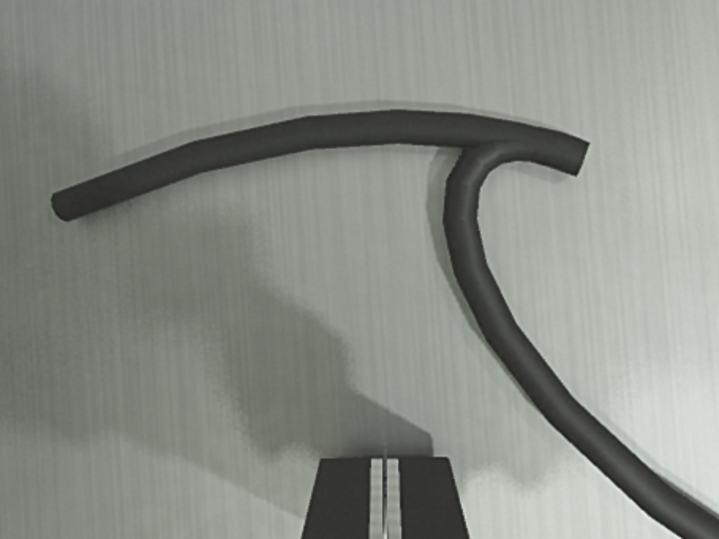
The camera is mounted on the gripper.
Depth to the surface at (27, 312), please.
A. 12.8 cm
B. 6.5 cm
A.
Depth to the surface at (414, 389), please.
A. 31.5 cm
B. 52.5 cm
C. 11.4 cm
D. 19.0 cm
C.
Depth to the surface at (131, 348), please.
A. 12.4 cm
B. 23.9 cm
A.
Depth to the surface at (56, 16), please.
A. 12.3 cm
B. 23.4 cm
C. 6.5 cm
A.
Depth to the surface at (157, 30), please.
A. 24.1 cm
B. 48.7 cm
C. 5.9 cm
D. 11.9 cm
D.
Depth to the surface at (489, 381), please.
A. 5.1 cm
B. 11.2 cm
B.
